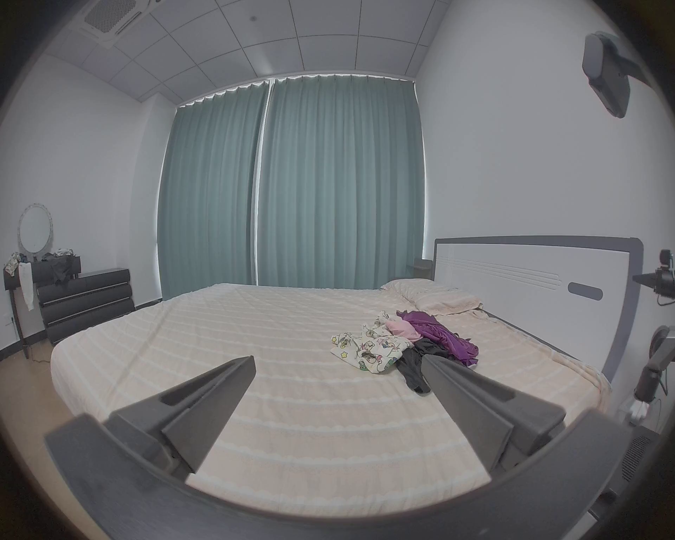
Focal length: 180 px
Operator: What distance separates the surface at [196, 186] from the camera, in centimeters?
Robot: The surface at [196, 186] sits about 175.9 cm away.
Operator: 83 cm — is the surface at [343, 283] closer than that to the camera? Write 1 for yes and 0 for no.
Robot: 0
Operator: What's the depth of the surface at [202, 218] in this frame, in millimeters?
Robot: 1813 mm from the camera.
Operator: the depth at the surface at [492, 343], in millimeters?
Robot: That's 579 mm.
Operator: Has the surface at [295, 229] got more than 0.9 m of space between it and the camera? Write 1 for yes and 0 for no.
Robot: 1
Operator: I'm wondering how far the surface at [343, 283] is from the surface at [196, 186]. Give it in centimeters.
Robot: It comes to 211.4 cm.
